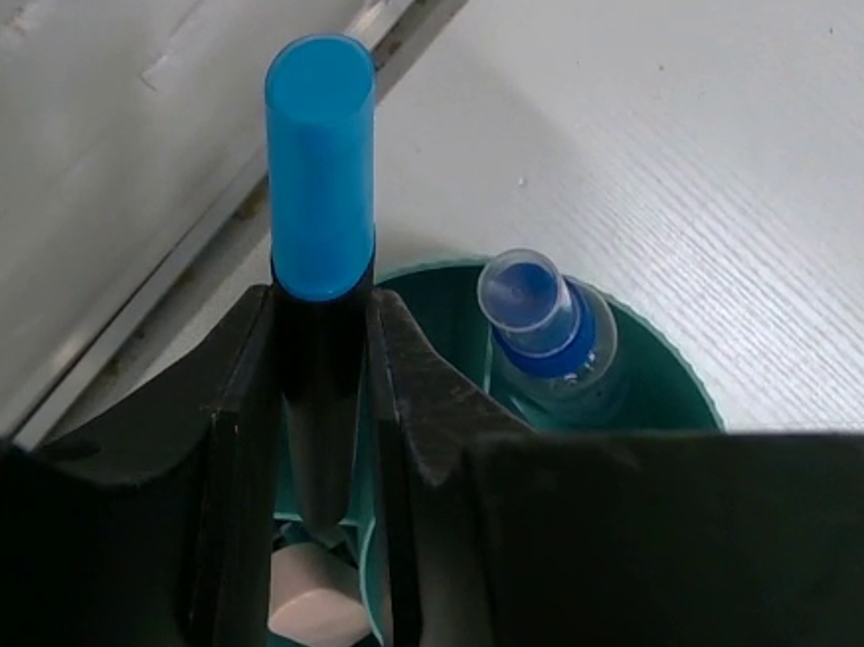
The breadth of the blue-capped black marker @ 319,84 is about 1.5 centimetres.
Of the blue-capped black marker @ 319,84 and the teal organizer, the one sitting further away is the teal organizer.
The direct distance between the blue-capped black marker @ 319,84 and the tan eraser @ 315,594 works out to 16.3 centimetres.
